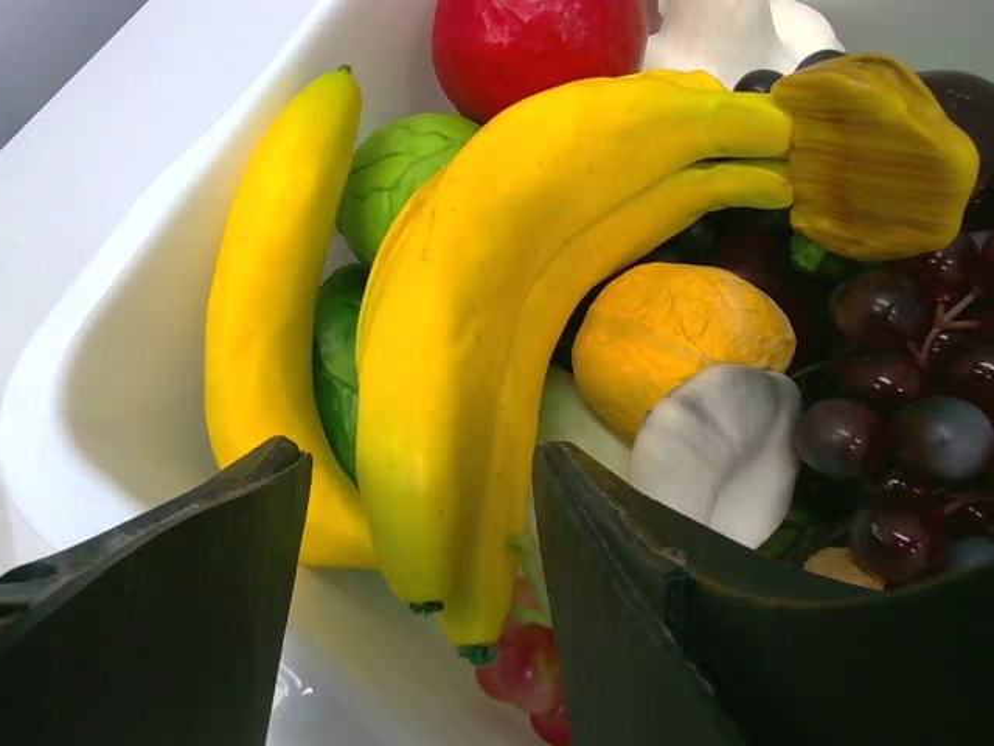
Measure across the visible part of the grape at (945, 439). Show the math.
Real size ~ 1.9 cm
Opposite edges: (939, 397), (951, 481)
Size in the image = sqrt((951 - 939)**2 + (481 - 397)**2) = 85 px
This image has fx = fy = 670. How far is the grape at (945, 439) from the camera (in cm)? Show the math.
Depth = focal length * real size / size in the image = 670 * 1.9 / 85 = 15.0 cm
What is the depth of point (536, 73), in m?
0.208
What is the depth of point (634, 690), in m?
0.080
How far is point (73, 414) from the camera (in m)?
0.191
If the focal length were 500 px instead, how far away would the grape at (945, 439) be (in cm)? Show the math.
Depth = focal length * real size / size in the image = 500 * 1.9 / 85 = 11.2 cm
